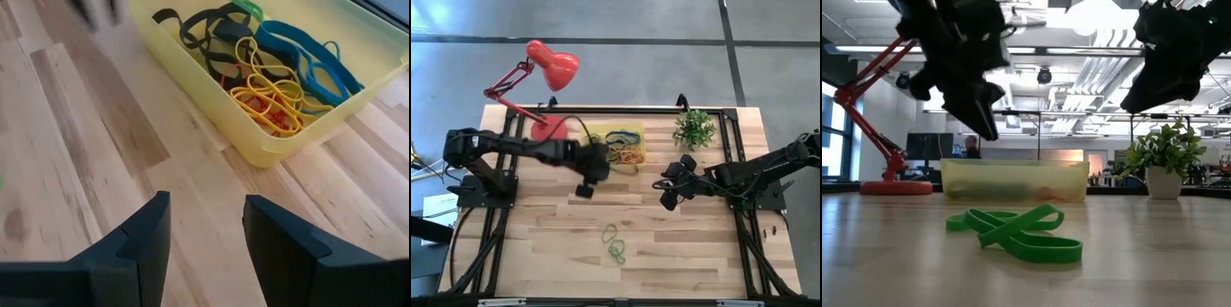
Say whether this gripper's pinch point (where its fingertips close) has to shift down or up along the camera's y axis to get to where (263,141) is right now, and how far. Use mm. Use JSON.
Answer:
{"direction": "up", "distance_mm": 29}

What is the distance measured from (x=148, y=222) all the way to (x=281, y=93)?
0.25 meters

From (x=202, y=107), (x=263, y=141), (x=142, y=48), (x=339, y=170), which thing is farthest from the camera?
(x=142, y=48)

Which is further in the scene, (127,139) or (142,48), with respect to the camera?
(142,48)

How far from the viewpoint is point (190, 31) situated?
35.0cm

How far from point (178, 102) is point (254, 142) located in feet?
0.37

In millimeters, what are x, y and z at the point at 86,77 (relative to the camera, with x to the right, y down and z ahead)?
(-141, -91, 321)

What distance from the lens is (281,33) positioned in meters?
0.35

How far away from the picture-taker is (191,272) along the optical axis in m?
0.22

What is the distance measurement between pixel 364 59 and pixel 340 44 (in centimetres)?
3.5

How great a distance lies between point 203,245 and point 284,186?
0.09 meters

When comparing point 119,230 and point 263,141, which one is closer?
point 119,230

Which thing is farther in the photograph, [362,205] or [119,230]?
[362,205]

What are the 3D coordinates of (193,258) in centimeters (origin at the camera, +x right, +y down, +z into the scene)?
(-0.9, 8.6, 22.5)

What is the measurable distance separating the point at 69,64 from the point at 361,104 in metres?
0.34

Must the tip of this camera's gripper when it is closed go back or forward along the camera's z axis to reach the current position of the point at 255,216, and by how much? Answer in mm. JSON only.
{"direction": "back", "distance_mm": 19}

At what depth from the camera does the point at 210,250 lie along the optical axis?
0.23 metres

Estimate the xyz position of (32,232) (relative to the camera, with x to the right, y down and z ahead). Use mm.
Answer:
(-149, 69, 228)

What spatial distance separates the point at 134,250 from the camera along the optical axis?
6.1cm

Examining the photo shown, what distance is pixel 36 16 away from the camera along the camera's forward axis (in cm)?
37.7

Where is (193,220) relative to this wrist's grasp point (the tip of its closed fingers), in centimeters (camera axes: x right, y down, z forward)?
(-1.2, 3.9, 13.1)

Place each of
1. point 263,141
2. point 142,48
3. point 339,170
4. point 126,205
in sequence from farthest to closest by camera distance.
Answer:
point 142,48
point 339,170
point 126,205
point 263,141

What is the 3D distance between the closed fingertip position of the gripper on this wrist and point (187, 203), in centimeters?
14.2

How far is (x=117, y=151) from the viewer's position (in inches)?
10.70

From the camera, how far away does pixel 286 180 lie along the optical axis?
26.4 centimetres

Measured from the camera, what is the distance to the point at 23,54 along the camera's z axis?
338mm

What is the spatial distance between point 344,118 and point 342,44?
0.10 metres
